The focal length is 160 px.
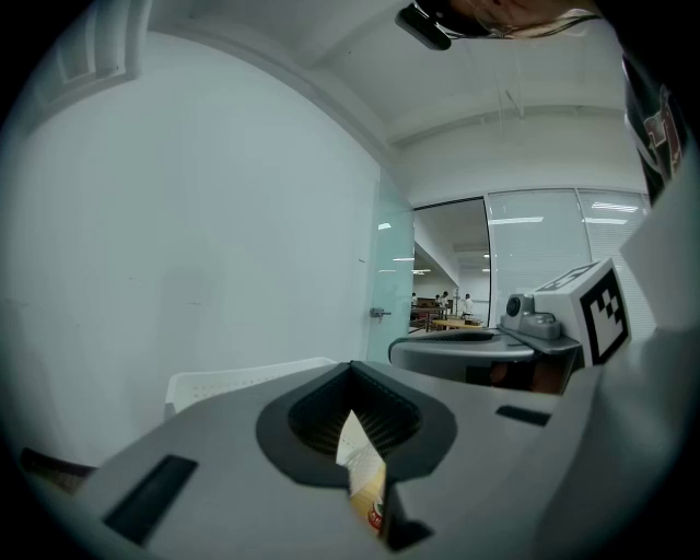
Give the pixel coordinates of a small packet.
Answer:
(363, 473)

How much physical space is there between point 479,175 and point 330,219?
1841 millimetres

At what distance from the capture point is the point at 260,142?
64.5 cm

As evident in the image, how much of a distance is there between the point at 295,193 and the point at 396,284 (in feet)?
3.831

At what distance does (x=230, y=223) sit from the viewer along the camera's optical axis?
602mm

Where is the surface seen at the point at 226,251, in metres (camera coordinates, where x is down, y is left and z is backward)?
(-0.126, 0.527, -0.602)

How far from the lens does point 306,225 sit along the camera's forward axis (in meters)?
0.900

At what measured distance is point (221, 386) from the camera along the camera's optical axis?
23.7 centimetres

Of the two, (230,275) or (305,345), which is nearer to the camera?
(230,275)

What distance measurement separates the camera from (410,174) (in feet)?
6.351

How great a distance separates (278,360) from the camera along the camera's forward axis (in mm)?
778

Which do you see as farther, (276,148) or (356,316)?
(356,316)

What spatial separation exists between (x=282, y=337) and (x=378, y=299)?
0.792 metres

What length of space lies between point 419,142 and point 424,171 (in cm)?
55.7

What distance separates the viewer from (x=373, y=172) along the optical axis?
4.564 feet

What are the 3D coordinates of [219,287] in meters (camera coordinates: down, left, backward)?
(0.027, 0.549, -0.584)

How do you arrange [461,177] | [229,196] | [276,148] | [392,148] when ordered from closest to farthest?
1. [229,196]
2. [276,148]
3. [461,177]
4. [392,148]

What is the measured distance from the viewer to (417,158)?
188.1 centimetres
